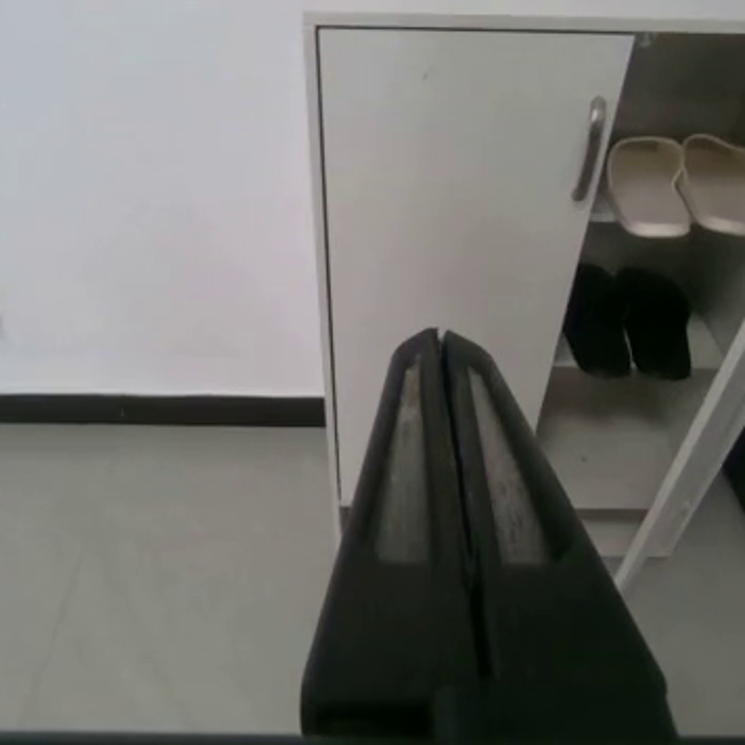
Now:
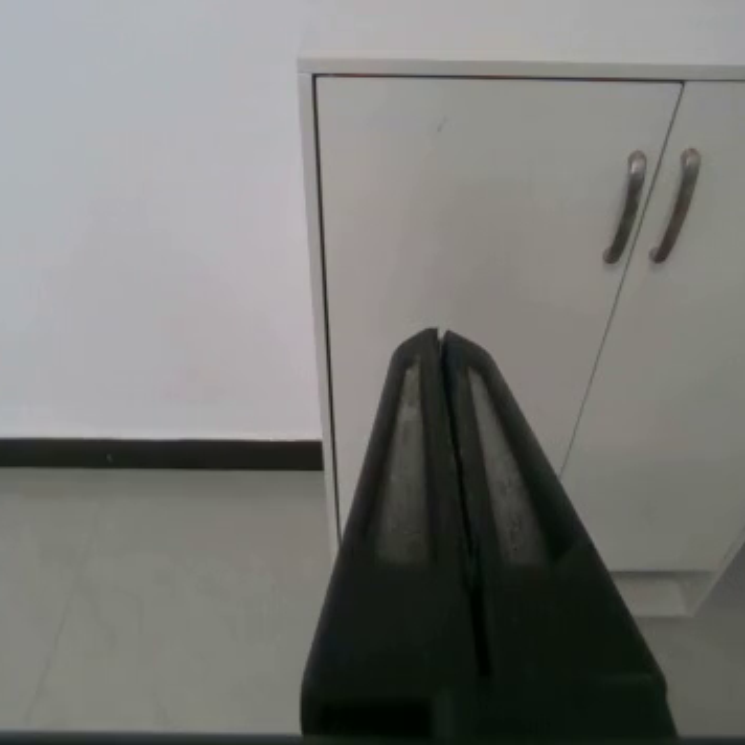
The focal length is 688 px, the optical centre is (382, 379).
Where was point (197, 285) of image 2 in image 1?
[209, 244]
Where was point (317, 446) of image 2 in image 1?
[319, 403]
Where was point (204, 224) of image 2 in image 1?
[215, 185]
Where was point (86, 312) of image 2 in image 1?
[106, 270]
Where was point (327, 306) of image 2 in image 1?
[328, 240]
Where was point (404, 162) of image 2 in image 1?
[395, 107]
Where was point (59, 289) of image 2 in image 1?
[81, 248]
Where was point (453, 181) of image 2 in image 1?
[437, 124]
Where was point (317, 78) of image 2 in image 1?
[319, 30]
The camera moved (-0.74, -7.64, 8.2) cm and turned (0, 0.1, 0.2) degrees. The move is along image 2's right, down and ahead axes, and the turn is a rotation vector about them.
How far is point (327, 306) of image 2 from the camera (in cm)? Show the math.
Match in image 1: (328, 240)
Lens distortion: small
Corrected for the turn = (328, 240) rotated by (0, -0.1, -0.2) degrees = (326, 240)
Disparity in y = 240 − 306 = -66 px
Pixels from centre = 240 − 379 = -139 px
Depth = (focal length × move down − pixels from centre × move ahead) ÷ disparity = (688 × (-7.64) − (-139) × 8.2) ÷ (-66) = (-5256.32 − (-1139.8)) ÷ (-66) = -4116.52 ÷ (-66) = 62.4 cm
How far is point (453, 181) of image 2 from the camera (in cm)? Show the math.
Match in image 1: (437, 124)
Lens distortion: small
Corrected for the turn = (437, 124) rotated by (0, -0.1, -0.2) degrees = (435, 124)
Disparity in y = 124 − 181 = -57 px
Pixels from centre = 124 − 379 = -255 px
Depth = (focal length × move down − pixels from centre × move ahead) ÷ disparity = (688 × (-7.64) − (-255) × 8.2) ÷ (-57) = (-5256.32 − (-2091)) ÷ (-57) = -3165.32 ÷ (-57) = 55.5 cm
